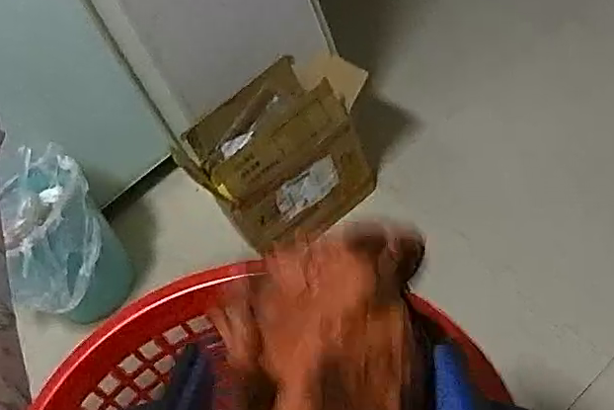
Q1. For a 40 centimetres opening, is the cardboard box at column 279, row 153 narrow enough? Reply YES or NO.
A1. YES.

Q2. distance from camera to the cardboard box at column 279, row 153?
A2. About 1014 millimetres.

